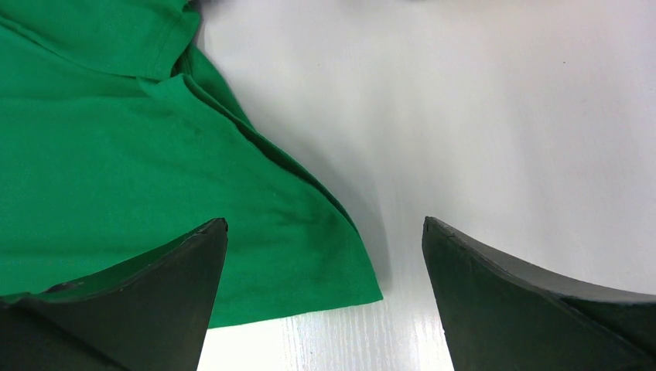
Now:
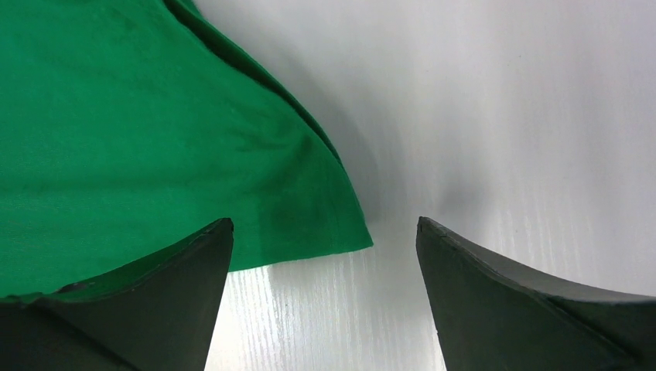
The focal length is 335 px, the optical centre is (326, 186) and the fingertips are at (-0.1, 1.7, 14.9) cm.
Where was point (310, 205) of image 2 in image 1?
[334, 266]
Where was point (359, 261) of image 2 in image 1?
[371, 316]
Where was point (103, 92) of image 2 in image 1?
[174, 179]
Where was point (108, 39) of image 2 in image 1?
[181, 141]
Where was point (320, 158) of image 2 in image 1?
[343, 230]
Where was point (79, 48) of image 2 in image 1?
[158, 147]
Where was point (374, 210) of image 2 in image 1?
[384, 271]
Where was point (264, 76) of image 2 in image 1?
[301, 173]
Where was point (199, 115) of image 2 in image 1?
[248, 197]
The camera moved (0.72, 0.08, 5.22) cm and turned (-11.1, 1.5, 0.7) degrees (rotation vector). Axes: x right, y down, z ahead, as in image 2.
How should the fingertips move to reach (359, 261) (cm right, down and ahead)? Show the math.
In image 1: (371, 316)
Lens distortion: small
With the camera's turn undone = (371, 316) rotated by (11.1, -1.5, -0.7) degrees = (361, 245)
Shift in y = 245 − 261 = -16 px
Pixels from centre = 245 − 186 = 59 px
Depth = (focal length × move down − pixels from centre × move ahead) ÷ shift = (335 × 0.08 − 59 × 5.22) ÷ (-16) = (26.8 − 307.98) ÷ (-16) = -281.18 ÷ (-16) = 17.6 cm
Right of the camera = (x − centre x) × depth ÷ focal length = (359 − 326) × 17.6 ÷ 335 = 1.7 cm
Down from the camera = (y − centre y) × depth ÷ focal length = (261 − 186) × 17.6 ÷ 335 = 3.9 cm
From the fingertips = (right, down, depth) − fingertips = (1.7, 3.9, 17.6) − (-0.1, 1.7, 14.9) = (1.8, 2.2, 2.7) cm
Is that point where the fingertips would close? no
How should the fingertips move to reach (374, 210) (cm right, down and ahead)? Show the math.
In image 1: (384, 271)
Lens distortion: small
With the camera's turn undone = (384, 271) rotated by (11.1, -1.5, -0.7) degrees = (374, 204)
Shift in y = 204 − 210 = -6 px, too small to triangulate
Depth by eye ≈ 16.5 cm
Right of the camera = (x − centre x) × depth ÷ focal length = (374 − 326) × 16.5 ÷ 335 = 2.4 cm
Down from the camera = (y − centre y) × depth ÷ focal length = (210 − 186) × 16.5 ÷ 335 = 1.2 cm
From the fingertips = (right, down, depth) − fingertips = (2.4, 1.2, 16.5) − (-0.1, 1.7, 14.9) = (2.5, -0.5, 1.6) cm
Is that point where the fingertips would close? maybe
